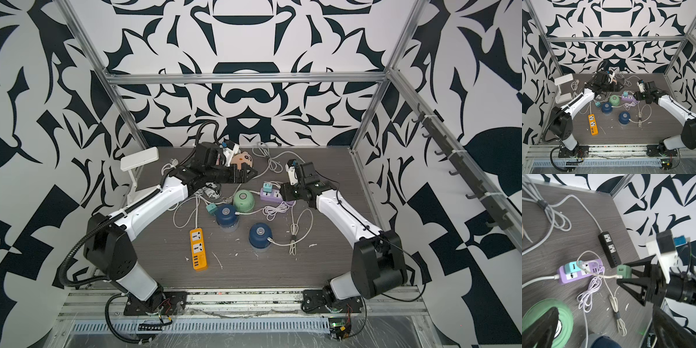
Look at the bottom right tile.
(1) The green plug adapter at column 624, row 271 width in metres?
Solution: roughly 0.031 m
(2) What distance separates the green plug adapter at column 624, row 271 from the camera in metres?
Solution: roughly 0.236 m
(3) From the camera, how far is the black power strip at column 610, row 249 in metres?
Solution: roughly 0.439 m
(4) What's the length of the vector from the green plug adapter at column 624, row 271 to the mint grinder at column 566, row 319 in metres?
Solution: roughly 0.152 m
